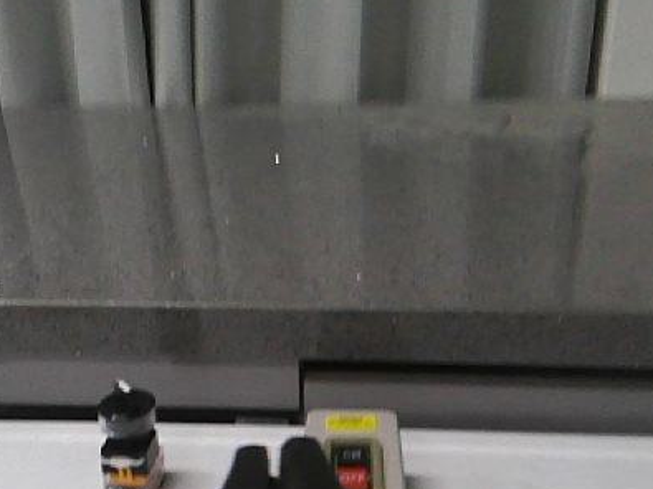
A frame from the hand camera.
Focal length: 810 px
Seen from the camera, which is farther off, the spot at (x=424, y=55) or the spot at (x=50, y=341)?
the spot at (x=424, y=55)

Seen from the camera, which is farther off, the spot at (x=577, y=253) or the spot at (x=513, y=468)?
the spot at (x=577, y=253)

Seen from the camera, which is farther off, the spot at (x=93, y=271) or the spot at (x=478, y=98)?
the spot at (x=478, y=98)

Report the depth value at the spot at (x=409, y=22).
1168 mm

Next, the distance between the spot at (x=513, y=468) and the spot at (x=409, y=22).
785 mm

